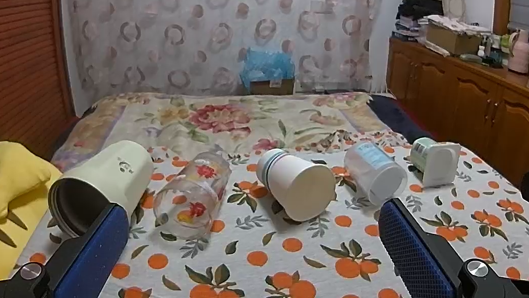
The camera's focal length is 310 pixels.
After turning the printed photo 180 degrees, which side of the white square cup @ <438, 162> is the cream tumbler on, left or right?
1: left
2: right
2
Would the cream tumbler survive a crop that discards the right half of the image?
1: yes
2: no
1
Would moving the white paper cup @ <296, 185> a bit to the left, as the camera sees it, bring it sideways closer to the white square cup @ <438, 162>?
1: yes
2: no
2
